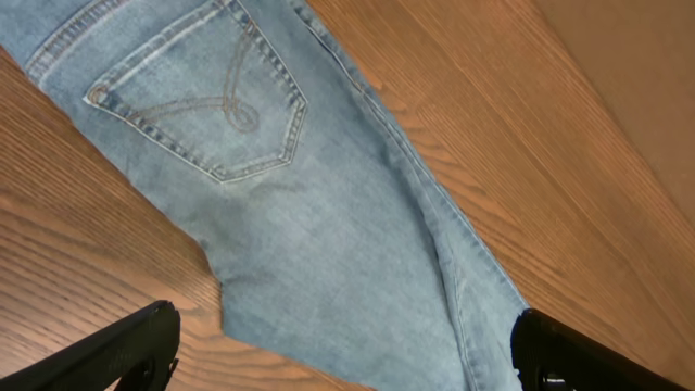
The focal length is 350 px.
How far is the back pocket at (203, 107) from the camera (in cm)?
28.5
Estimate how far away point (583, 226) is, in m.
0.511
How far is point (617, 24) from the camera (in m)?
0.432
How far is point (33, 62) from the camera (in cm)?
26.0
